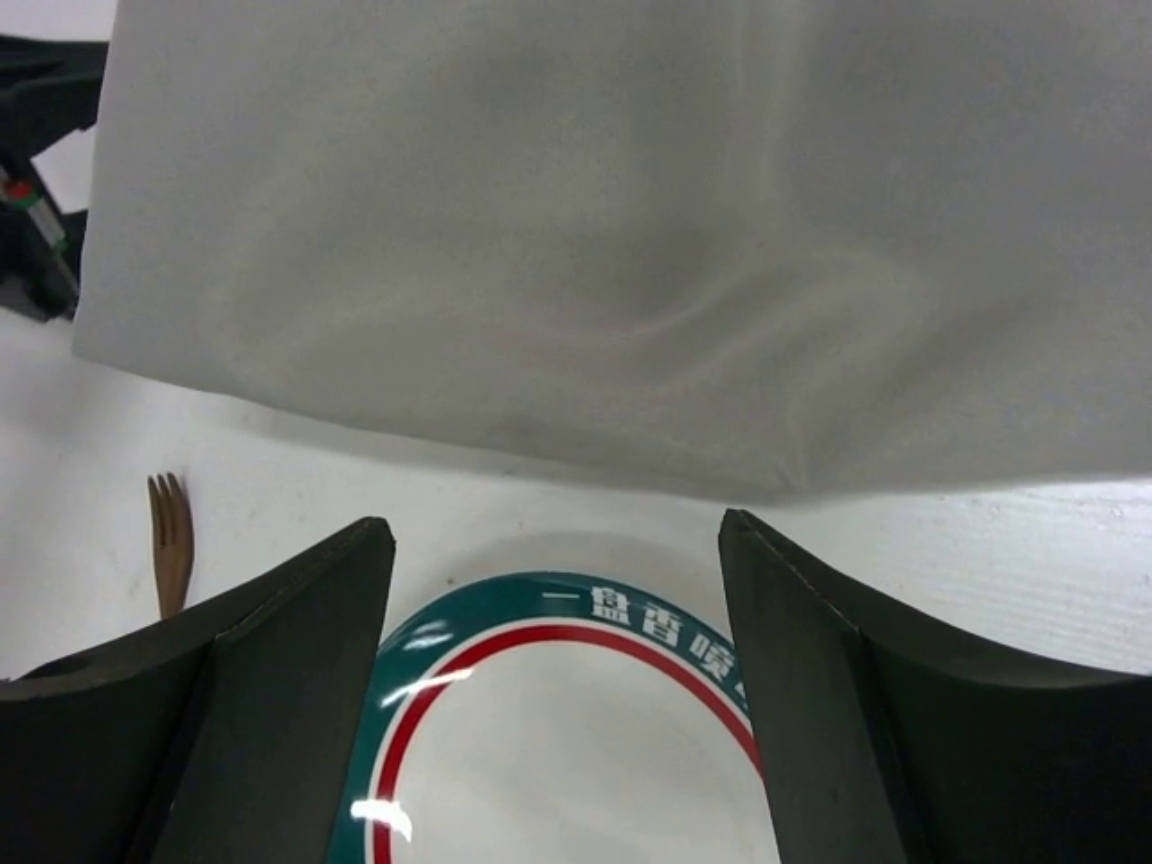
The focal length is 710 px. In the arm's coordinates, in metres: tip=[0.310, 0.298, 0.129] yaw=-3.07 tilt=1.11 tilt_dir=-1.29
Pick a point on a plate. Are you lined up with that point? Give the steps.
Plate: pixel (553, 719)
Going straight down, the gripper lands at: (683, 545)
Error right in the picture ≈ -0.052 m
Error up in the picture ≈ -0.060 m
Picture right, in the arm's axes = (cos(yaw), sin(yaw)) = (cos(-3.07), sin(-3.07)) = (-0.997, -0.072)
Picture up, in the arm's axes = (-sin(yaw), cos(yaw)) = (0.072, -0.997)
Move = error right × picture right + error up × picture up = -0.052 × (-0.997, -0.072) + (-0.060) × (0.072, -0.997) = (0.048, 0.064) m
New position = tip + move = (0.310, 0.298) + (0.048, 0.064) = (0.358, 0.362) m
Distance to move = √(0.048² + 0.064²) = 0.080 m
Lined up (within 0.02 m)? 0.080 ≥ 0.02, so no
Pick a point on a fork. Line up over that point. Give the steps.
Fork: pixel (173, 549)
Going straight down, the gripper lands at: (683, 545)
Error right in the picture ≈ -0.246 m
Error up in the picture ≈ 0.005 m
Picture right, in the arm's axes = (cos(yaw), sin(yaw)) = (cos(-3.07), sin(-3.07)) = (-0.997, -0.072)
Picture up, in the arm's axes = (-sin(yaw), cos(yaw)) = (0.072, -0.997)
Move = error right × picture right + error up × picture up = -0.246 × (-0.997, -0.072) + 0.005 × (0.072, -0.997) = (0.246, 0.013) m
New position = tip + move = (0.310, 0.298) + (0.246, 0.013) = (0.556, 0.311) m
Distance to move = √(0.246² + 0.013²) = 0.246 m
Lined up before the move (within 0.02 m)? 0.246 ≥ 0.02, so no
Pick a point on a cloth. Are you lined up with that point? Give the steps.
Cloth: pixel (753, 243)
Going straight down, the gripper lands at: (683, 545)
Error right in the picture ≈ 0.031 m
Error up in the picture ≈ 0.096 m
Picture right, in the arm's axes = (cos(yaw), sin(yaw)) = (cos(-3.07), sin(-3.07)) = (-0.997, -0.072)
Picture up, in the arm's axes = (-sin(yaw), cos(yaw)) = (0.072, -0.997)
Move = error right × picture right + error up × picture up = 0.031 × (-0.997, -0.072) + 0.096 × (0.072, -0.997) = (-0.024, -0.098) m
New position = tip + move = (0.310, 0.298) + (-0.024, -0.098) = (0.286, 0.200) m
Distance to move = √((-0.024)² + (-0.098)²) = 0.101 m
Lined up (within 0.02 m)? 0.101 ≥ 0.02, so no
